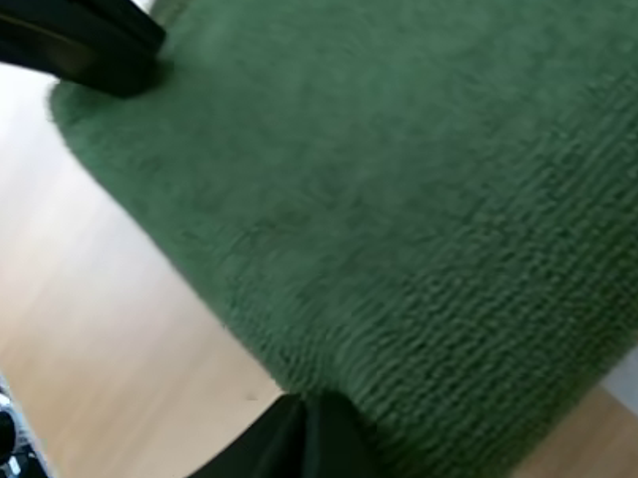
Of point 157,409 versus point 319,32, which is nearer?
point 319,32

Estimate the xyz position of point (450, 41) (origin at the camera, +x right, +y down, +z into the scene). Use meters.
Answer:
(0.027, -0.041, 0.125)

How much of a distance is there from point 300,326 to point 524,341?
45mm

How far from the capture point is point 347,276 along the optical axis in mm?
121

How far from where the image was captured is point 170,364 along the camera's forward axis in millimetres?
202

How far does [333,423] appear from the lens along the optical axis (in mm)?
102

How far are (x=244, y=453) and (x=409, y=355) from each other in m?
0.035

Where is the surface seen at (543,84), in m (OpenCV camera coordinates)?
(0.042, -0.029, 0.111)

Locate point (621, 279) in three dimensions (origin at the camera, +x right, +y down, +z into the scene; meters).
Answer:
(0.051, 0.007, 0.098)

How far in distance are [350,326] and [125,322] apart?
124 mm

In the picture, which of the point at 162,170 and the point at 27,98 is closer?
the point at 162,170

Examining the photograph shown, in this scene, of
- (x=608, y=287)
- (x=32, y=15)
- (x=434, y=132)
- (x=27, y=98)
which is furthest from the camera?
(x=27, y=98)

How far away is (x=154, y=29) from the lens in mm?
162

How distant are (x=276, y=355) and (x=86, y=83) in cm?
9.0

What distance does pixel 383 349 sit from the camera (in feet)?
0.365

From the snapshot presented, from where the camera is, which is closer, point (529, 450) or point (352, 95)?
point (529, 450)

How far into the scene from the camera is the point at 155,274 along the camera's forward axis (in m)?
0.214

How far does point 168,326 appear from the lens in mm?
206

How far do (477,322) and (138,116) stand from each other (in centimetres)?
10.6

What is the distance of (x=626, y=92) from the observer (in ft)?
0.335

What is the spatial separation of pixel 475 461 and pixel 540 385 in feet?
0.055

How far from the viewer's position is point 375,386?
4.30 inches

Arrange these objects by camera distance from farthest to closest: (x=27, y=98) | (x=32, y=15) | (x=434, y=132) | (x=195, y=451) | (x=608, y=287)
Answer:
(x=27, y=98) → (x=195, y=451) → (x=32, y=15) → (x=434, y=132) → (x=608, y=287)
